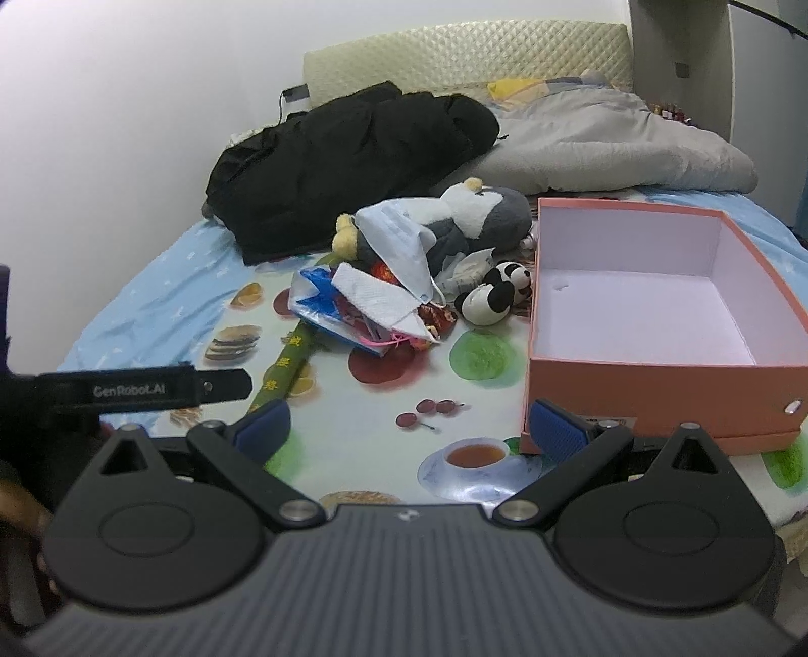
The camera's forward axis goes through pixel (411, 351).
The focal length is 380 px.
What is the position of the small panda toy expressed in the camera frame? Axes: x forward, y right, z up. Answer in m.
0.444, 0.099, 0.017

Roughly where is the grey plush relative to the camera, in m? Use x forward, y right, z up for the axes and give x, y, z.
0.547, 0.113, 0.151

